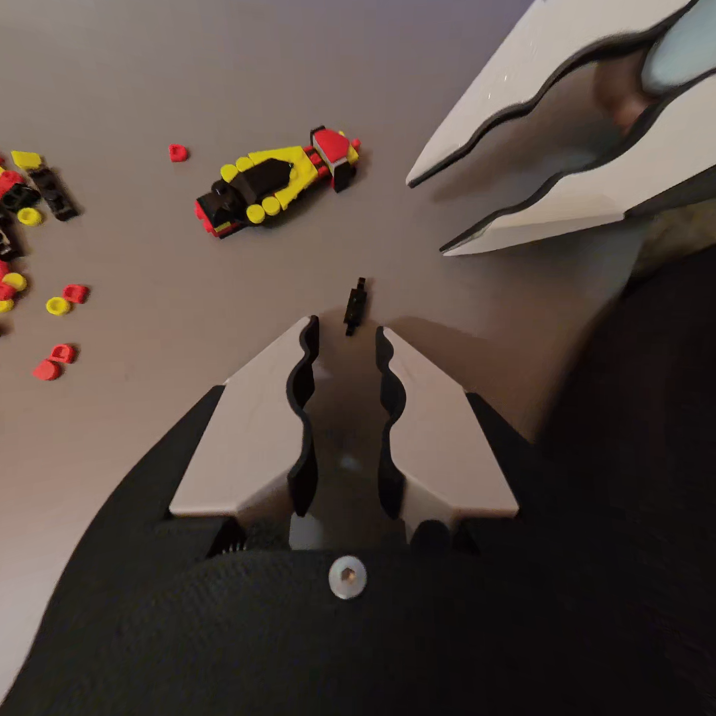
Query: Which sits in front relative to the camera, the spot at (652, 348) or the grey counter at (260, 55)?
Result: The spot at (652, 348) is in front.
Query: Which sits in front relative to the camera, the spot at (568, 414) or the spot at (640, 219)?
Result: The spot at (568, 414) is in front.
Query: Which sits in front relative to the camera, the spot at (505, 22) or the spot at (280, 240)?
Result: The spot at (280, 240) is in front.
Query: Which sits in front relative to the camera, the spot at (665, 265) or the spot at (108, 375)?
Result: The spot at (108, 375) is in front.
